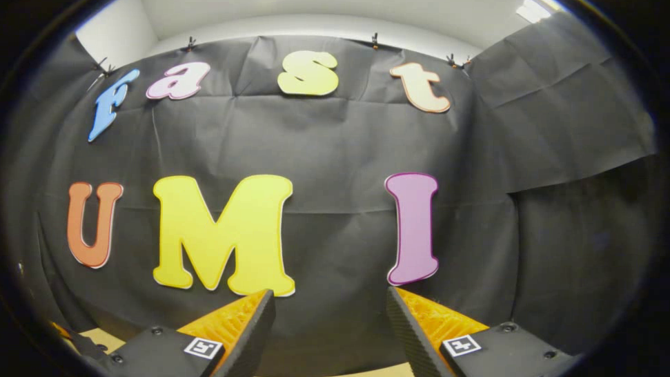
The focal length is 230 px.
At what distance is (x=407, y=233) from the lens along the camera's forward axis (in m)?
0.487

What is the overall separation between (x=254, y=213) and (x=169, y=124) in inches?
15.22

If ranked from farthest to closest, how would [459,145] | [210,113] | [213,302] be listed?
[459,145] → [210,113] → [213,302]

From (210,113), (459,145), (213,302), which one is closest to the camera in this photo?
(213,302)

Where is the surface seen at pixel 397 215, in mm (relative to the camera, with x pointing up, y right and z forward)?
(-70, 144, 489)

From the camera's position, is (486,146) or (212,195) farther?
(486,146)

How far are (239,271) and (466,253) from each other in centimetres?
59.0

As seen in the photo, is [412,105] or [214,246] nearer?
[214,246]

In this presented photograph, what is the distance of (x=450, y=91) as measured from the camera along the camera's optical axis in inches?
25.77

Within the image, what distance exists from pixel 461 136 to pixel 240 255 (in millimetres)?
710

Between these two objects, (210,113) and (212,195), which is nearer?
(212,195)

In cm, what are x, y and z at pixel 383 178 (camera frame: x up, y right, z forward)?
(2.8, 11.7, 52.5)

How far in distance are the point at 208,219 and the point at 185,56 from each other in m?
0.718

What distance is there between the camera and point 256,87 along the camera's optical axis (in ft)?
1.814

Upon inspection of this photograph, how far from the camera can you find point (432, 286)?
0.492 metres

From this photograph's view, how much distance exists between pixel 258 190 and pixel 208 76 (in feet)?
1.581

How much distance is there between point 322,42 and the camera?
25.56 inches

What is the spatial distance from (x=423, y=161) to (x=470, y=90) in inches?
19.26

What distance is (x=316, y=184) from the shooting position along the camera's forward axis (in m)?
0.495

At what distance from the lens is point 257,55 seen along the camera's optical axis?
0.586 m

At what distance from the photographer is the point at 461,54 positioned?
724 millimetres

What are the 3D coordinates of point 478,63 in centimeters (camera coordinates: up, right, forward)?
(61.0, 60.4, 63.6)

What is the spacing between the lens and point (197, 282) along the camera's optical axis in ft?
1.241
